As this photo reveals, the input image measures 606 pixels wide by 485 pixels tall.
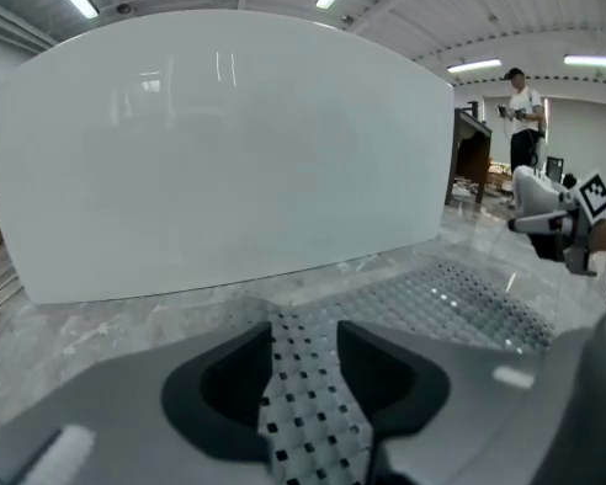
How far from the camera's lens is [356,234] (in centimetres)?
46.1

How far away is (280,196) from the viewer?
0.355m

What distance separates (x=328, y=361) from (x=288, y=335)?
0.231 feet

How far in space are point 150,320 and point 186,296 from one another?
85mm

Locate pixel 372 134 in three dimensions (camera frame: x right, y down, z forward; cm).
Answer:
(15.9, -24.4, 36.9)

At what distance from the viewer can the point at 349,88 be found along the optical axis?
0.308 metres

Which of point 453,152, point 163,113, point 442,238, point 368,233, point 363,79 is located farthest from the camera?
point 453,152

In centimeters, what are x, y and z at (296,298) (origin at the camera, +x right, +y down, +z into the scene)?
(-1.3, 10.7, 34.8)

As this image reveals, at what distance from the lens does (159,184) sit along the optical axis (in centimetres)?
26.6

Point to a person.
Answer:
(524, 121)

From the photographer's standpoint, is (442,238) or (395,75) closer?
(395,75)

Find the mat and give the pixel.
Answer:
(309,432)

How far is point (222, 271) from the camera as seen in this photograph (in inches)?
14.62

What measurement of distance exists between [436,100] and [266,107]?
0.512 m

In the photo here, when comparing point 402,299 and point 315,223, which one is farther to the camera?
point 315,223

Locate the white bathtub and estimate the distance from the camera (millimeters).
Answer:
(223, 150), 285 millimeters

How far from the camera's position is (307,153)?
1.111 feet

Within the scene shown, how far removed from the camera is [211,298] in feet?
1.110

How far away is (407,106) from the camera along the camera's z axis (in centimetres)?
36.9

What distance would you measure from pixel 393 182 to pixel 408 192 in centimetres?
7.2
